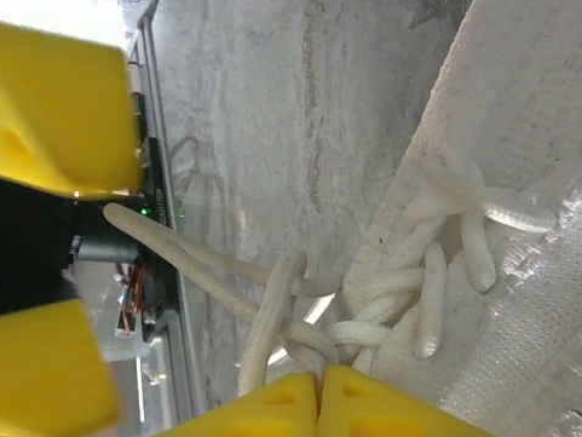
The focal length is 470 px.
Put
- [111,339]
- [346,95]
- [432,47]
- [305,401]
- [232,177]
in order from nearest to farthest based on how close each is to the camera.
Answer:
[305,401], [432,47], [346,95], [232,177], [111,339]

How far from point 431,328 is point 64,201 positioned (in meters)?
0.126

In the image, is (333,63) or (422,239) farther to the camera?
(333,63)

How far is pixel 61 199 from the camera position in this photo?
0.518ft

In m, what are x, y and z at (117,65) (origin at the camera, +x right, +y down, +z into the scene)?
(-0.034, -0.031, 0.095)

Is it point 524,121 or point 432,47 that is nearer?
point 524,121

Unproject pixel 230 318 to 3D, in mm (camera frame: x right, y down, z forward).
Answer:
(-37, 62, 293)

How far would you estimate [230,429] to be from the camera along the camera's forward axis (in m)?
0.071

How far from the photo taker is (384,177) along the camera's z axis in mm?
186

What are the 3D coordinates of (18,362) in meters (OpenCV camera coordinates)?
(-0.063, 0.034, 0.113)

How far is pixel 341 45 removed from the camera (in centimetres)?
22.2

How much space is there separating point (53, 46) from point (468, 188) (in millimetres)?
85

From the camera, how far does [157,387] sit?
15.52 inches

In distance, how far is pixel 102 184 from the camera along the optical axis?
0.271 ft

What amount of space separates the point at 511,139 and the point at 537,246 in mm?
25

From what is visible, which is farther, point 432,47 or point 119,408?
point 432,47

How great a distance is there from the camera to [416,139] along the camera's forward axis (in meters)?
0.120

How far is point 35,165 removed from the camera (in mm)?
80

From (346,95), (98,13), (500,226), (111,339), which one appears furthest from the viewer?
(98,13)

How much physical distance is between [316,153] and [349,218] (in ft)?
0.144

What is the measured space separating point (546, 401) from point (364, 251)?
5.5 centimetres

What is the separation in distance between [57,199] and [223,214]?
0.166 m

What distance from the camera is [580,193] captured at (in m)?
0.088
